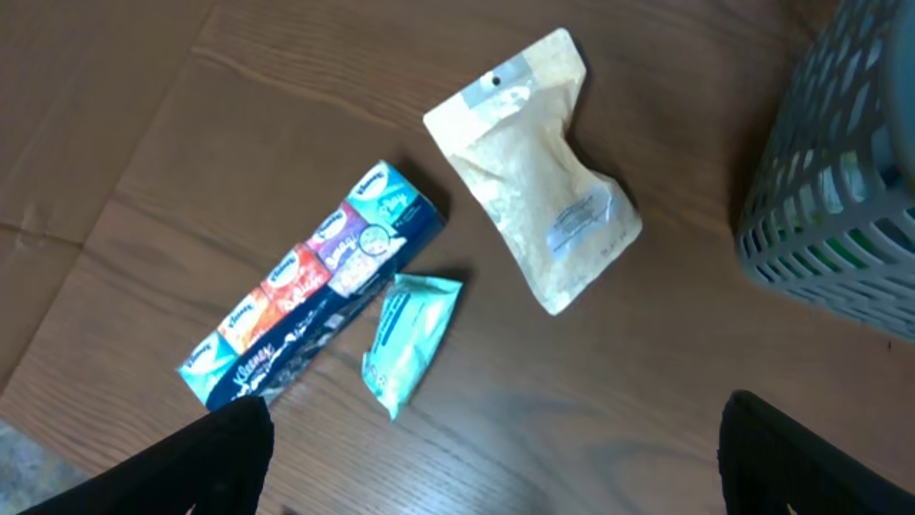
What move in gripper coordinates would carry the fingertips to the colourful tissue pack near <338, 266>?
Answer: 10.6 cm left, 11.2 cm down, 28.7 cm forward
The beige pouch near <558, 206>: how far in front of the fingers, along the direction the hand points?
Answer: 30.5 cm
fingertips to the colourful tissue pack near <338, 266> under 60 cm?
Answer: yes
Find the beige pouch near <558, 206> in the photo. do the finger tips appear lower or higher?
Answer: lower
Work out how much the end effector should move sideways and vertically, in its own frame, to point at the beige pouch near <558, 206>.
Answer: 8.3 cm right, 6.3 cm down
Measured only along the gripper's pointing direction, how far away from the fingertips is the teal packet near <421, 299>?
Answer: 26.8 cm
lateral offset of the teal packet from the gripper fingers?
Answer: 3.4 cm left
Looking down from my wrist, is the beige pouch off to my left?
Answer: no
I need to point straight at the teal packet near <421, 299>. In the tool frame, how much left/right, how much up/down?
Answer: 3.4 cm left, 13.3 cm down
